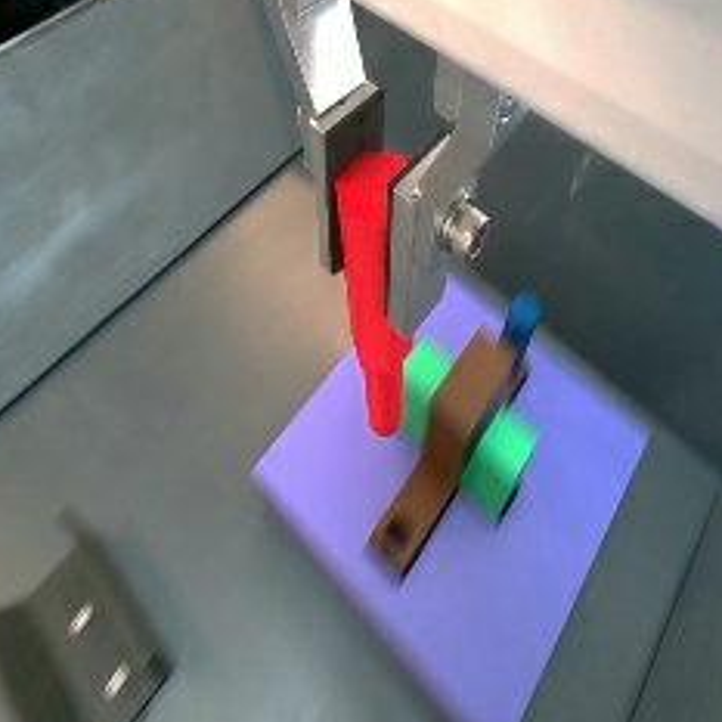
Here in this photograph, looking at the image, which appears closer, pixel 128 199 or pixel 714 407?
pixel 714 407

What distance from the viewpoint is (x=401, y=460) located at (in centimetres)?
38.5

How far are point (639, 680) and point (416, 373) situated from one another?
9.76 inches

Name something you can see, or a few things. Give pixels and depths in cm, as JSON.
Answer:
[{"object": "blue hexagonal peg", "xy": [528, 317], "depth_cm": 36.6}, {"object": "board", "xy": [515, 599], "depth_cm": 34.0}]

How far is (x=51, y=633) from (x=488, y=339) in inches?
14.80

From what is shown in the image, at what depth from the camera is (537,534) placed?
0.360 m

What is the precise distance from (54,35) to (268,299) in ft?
0.959

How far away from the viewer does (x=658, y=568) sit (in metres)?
0.403

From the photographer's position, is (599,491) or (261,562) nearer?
(599,491)

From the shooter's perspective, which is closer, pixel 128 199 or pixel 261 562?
pixel 261 562

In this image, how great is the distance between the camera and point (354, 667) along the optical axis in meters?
0.368

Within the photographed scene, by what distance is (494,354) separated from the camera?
1.094 ft

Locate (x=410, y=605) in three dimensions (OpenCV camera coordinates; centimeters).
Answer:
(3.5, 12.9, 33.7)

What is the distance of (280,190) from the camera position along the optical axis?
59.7cm

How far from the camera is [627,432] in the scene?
1.307 ft

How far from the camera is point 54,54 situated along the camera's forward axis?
0.487 m

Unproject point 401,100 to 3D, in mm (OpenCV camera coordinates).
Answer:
(43, -208, 519)

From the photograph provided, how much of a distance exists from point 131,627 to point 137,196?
34.6 cm
